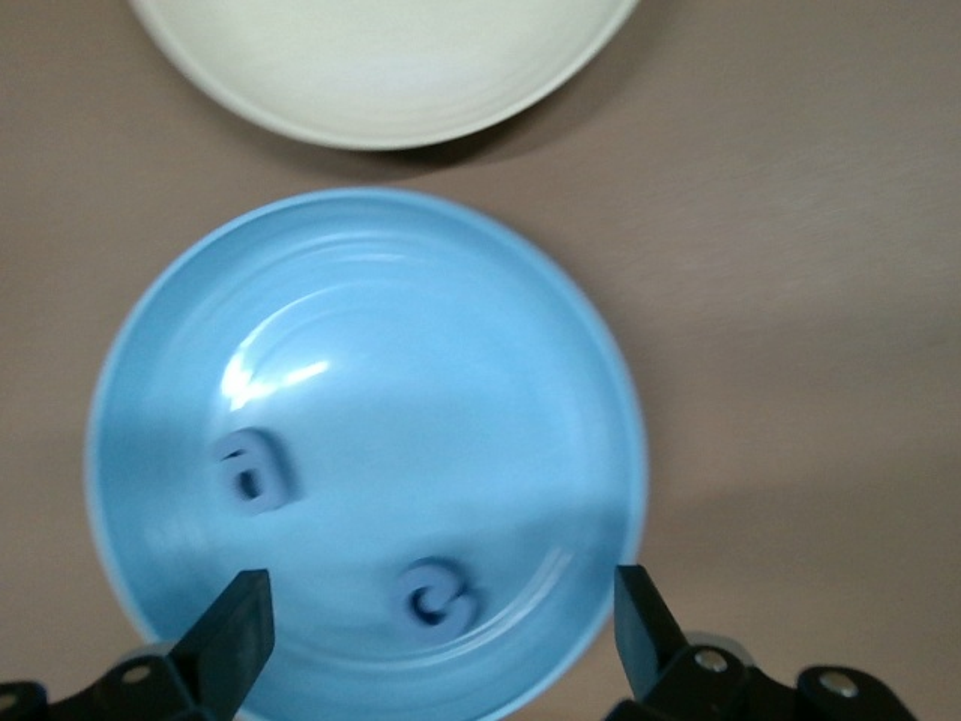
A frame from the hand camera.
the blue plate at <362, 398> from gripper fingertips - 8.6 centimeters
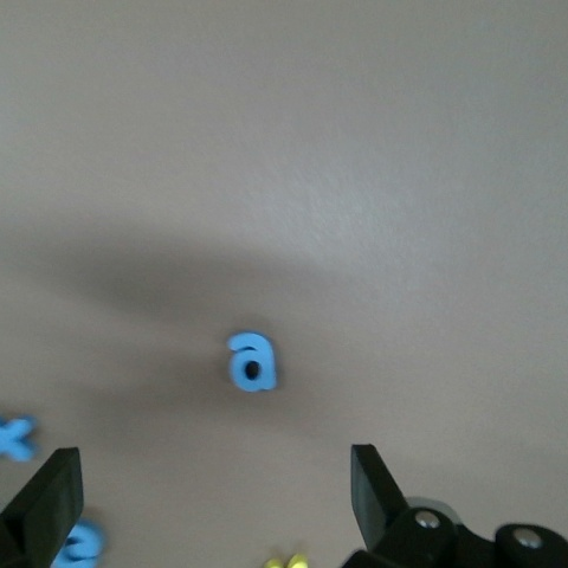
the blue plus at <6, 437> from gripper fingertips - 17.4 centimeters
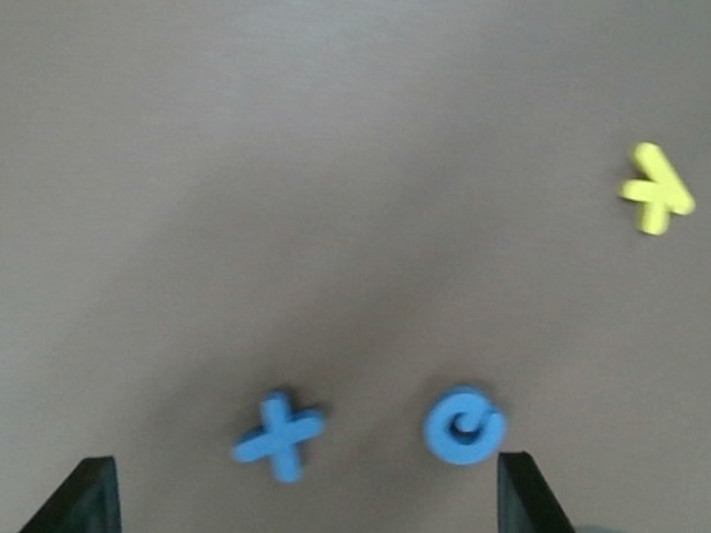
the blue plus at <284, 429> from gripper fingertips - 10.6 centimeters
